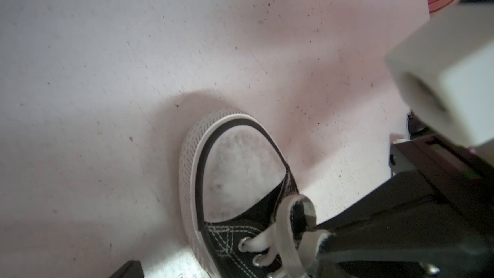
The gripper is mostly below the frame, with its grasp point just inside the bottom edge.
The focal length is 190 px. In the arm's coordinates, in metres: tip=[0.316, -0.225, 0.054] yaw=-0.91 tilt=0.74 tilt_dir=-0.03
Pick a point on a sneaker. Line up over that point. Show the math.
Sneaker: at (249, 218)
Spot straight below the gripper: (217, 262)
Gap right in the picture ≈ 0.016 m
Gap up in the picture ≈ 0.023 m
Picture right, in the arm's axes = (cos(yaw), sin(yaw)) = (cos(-0.91), sin(-0.91)) = (0.614, -0.790)
Picture up, in the arm's axes = (-sin(yaw), cos(yaw)) = (0.790, 0.614)
Move = gap right × picture right + gap up × picture up = 0.016 × (0.614, -0.790) + 0.023 × (0.790, 0.614) = (0.028, 0.001) m
Target = tip + move = (0.316, -0.225) + (0.028, 0.001) = (0.344, -0.224) m
Distance to move = √(0.028² + 0.001²) = 0.028 m
Already lined up (within 0.02 m)? 0.028 ≥ 0.02, so no
